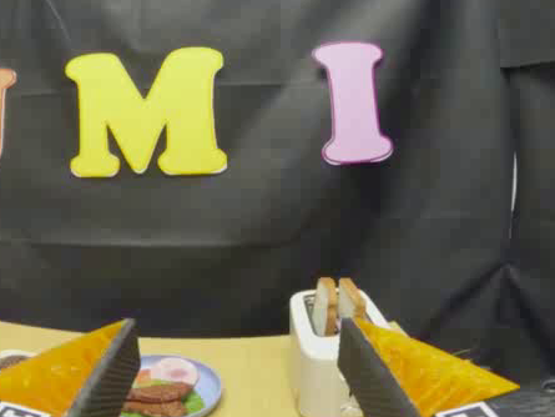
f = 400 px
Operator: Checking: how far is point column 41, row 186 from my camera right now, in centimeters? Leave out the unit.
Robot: 76.2
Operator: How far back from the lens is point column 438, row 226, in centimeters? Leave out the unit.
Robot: 90.6
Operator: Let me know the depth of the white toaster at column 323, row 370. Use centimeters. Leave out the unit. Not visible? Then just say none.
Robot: 44.8
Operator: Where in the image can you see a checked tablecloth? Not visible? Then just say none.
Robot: none
